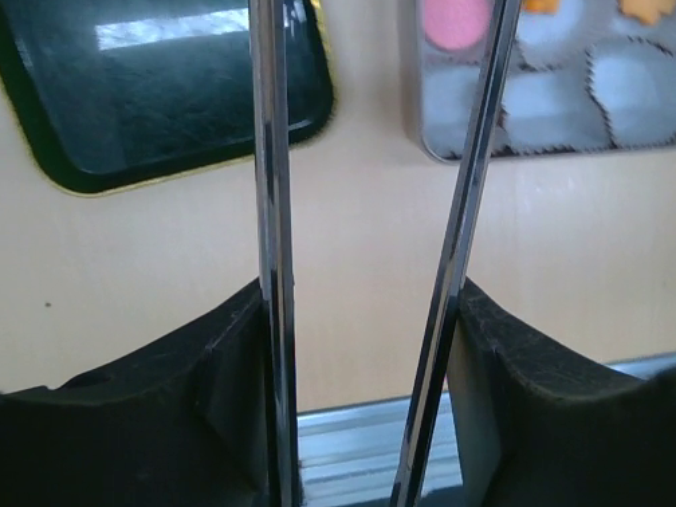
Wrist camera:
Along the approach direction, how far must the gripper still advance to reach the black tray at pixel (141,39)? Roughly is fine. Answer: Approximately 19 cm
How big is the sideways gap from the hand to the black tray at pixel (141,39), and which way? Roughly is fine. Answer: 14 cm left
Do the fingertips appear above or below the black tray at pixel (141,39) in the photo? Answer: Below
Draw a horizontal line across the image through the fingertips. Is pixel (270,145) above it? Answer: Yes
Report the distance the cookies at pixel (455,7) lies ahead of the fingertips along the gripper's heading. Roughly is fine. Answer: Approximately 20 cm
